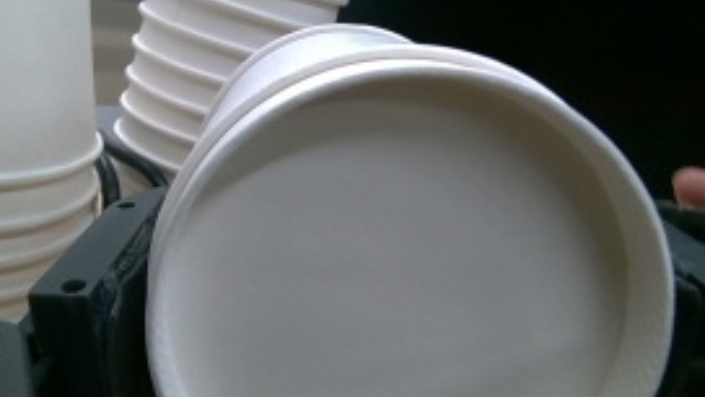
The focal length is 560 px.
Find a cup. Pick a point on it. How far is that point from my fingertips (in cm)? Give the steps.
Where the fingertips would meet: at (358, 255), depth ≈ 11.4 cm
Cup: at (410, 284), depth ≈ 7.7 cm
Ahead = object depth - fingertip depth = 7.7 - 11.4 = -3.7 cm
Right of the fingertips ≈ 0.4 cm
Down from the fingertips ≈ 0.2 cm
Straight-line distance = sqrt(ahead^2 + right^2 + down^2) = sqrt((-3.7)^2 + 0.4^2 + 0.2^2) = 3.7 cm
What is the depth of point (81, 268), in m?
0.076
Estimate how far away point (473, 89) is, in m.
0.070
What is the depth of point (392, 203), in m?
0.075
